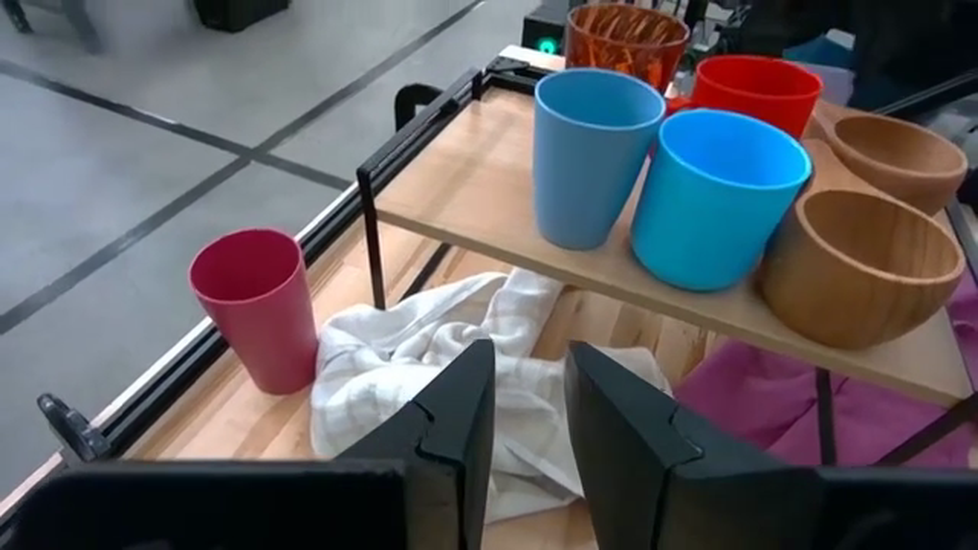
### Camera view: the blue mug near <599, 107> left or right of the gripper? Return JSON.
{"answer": "right"}

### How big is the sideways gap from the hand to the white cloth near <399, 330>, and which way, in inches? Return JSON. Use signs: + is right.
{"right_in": -3.8}

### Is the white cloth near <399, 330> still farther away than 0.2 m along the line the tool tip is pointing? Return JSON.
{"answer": true}

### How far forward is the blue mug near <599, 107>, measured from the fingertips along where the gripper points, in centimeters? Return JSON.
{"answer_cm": 25.7}

